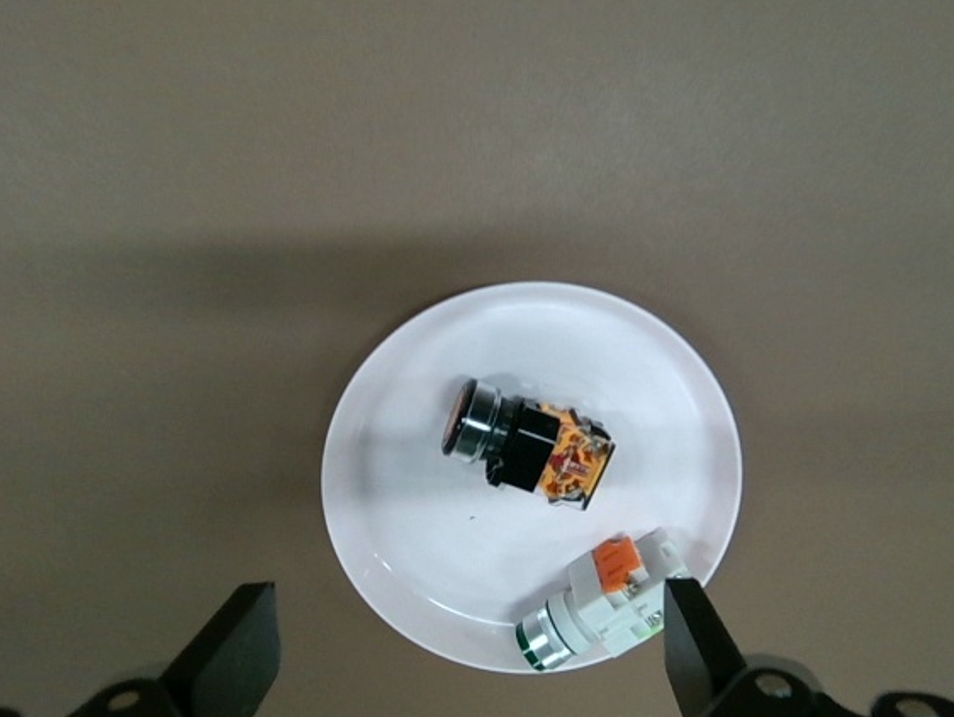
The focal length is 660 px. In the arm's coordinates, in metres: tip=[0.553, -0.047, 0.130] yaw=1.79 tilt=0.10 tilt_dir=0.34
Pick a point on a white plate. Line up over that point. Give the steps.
White plate: at (450, 554)
Spot straight below the gripper: (480, 444)
Gap right in the image ~ -0.016 m
Gap up in the image ~ -0.065 m
Image right, in the arm's axes = (cos(yaw), sin(yaw)) = (cos(1.79), sin(1.79)) = (-0.217, 0.976)
Image up, in the arm's axes = (-sin(yaw), cos(yaw)) = (-0.976, -0.217)
Move = gap right * image right + gap up * image up = -0.016 * (-0.217, 0.976) + (-0.065) * (-0.976, -0.217) = (0.067, -0.002) m
Goal = tip + move = (0.553, -0.047) + (0.067, -0.002) = (0.620, -0.049) m
Distance to move = sqrt(0.067**2 + (-0.002)**2) = 0.067 m
Lined up before the move (within 0.02 m)? 0.067 >= 0.02, so no
